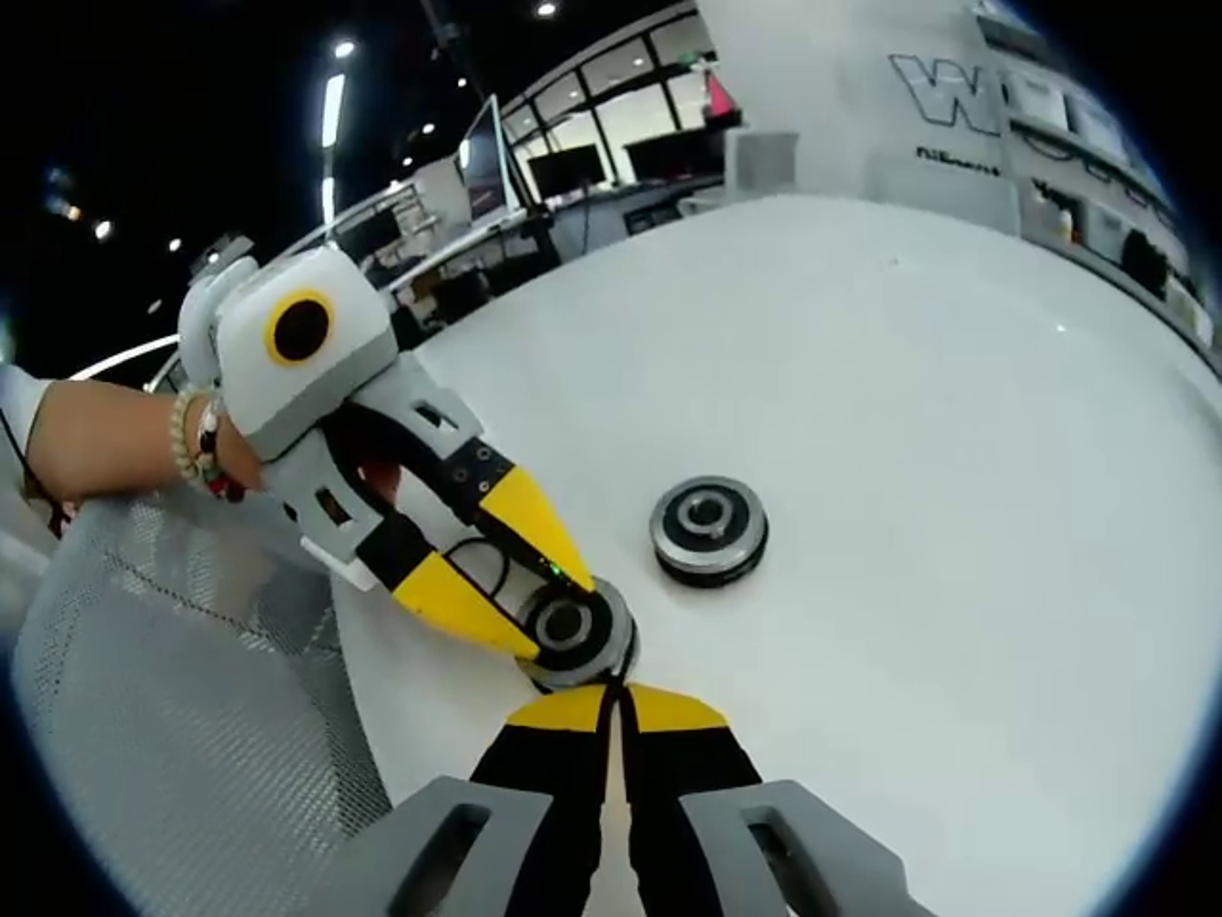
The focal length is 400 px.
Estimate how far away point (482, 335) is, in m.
0.445
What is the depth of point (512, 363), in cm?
34.2
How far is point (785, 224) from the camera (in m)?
0.523
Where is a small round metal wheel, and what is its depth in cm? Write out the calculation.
Location: (711, 524)
Edges: (657, 557), (761, 505)
Apparent size = √((761 − 657)² + (557 − 505)²) = 116 px
Actual size ≈ 4.1 cm
Distance from the camera = focal length × actual size ÷ apparent size = 400 × 4.1 ÷ 116 = 14.1 cm
